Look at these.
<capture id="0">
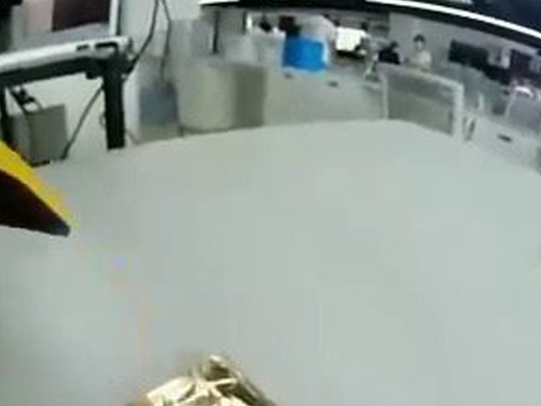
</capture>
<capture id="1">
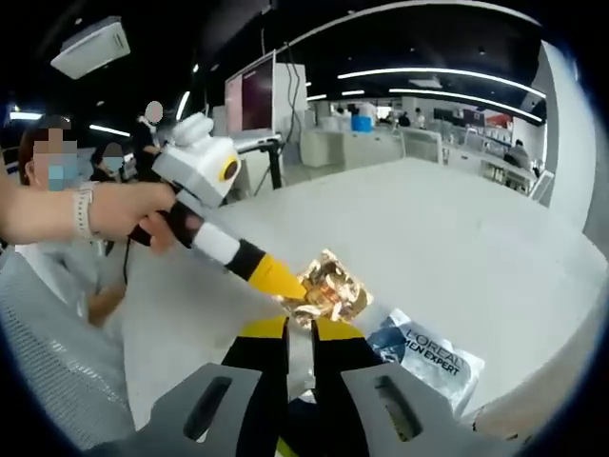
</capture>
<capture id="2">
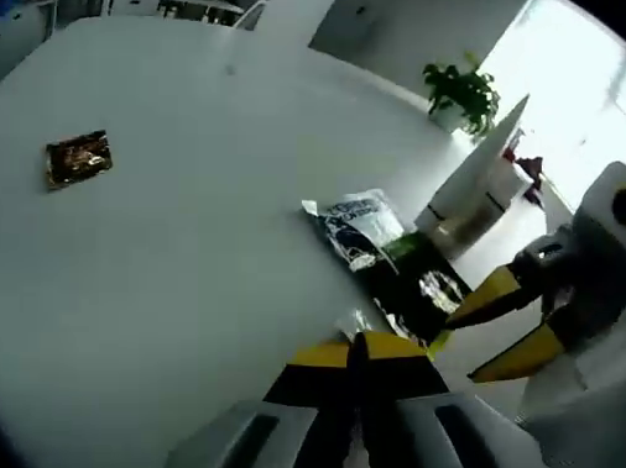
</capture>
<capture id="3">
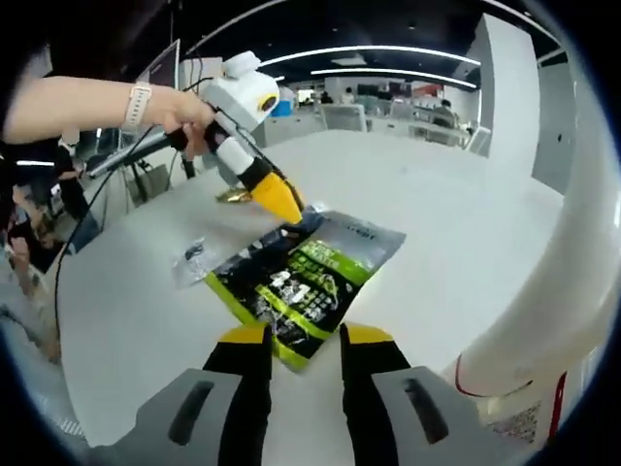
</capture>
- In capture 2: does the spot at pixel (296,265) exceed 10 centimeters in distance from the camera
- yes
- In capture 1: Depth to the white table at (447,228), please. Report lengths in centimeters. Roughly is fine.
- By my estimate, the white table at (447,228) is 29 centimeters from the camera.
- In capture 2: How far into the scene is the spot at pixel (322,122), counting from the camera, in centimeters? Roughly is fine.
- By my estimate, the spot at pixel (322,122) is 36 centimeters from the camera.
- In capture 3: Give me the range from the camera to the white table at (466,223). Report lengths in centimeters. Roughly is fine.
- The picture puts the white table at (466,223) at a depth of 21 centimeters.
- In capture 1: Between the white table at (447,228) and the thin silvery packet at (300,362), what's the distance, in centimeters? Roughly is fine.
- The vector from the white table at (447,228) to the thin silvery packet at (300,362) has a length of 32 centimeters.
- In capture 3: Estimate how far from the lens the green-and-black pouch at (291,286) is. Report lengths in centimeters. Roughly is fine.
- From where the picture was taken, the green-and-black pouch at (291,286) is about 15 centimeters away.
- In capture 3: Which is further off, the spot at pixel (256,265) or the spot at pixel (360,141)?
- For the spot at pixel (256,265) versus the spot at pixel (360,141), the deeper object is the spot at pixel (360,141).
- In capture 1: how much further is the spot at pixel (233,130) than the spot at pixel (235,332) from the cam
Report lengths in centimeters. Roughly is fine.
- The depth of the spot at pixel (233,130) exceeds that of the spot at pixel (235,332) by 47 centimeters.
